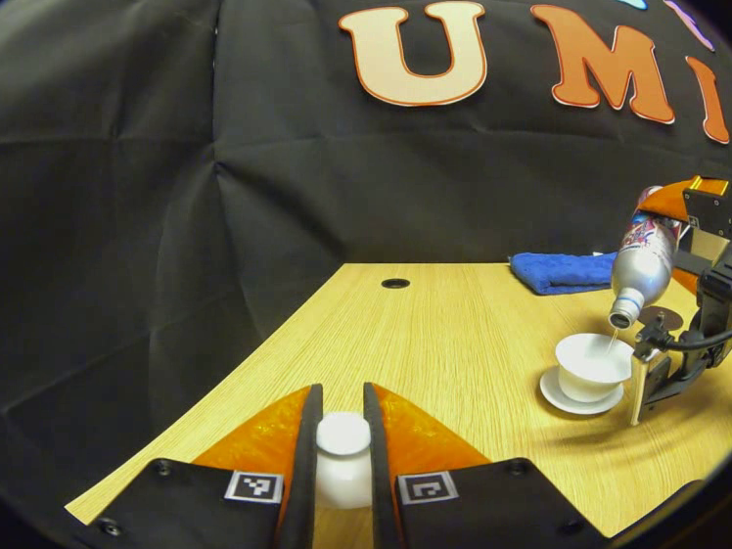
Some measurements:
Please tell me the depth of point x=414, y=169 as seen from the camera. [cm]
roughly 61.7 centimetres
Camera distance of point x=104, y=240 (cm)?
roughly 34.1 centimetres
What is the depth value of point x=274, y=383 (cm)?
roughly 30.2 centimetres
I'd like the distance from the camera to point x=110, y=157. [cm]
roughly 32.4 centimetres
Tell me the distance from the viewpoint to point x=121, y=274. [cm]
roughly 37.9 centimetres
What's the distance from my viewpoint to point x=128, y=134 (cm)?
roughly 34.9 centimetres
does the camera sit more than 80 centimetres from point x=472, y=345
no
